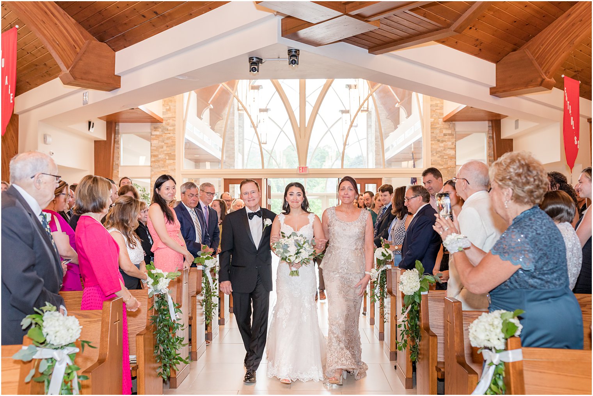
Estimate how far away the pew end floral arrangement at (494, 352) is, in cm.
216.2
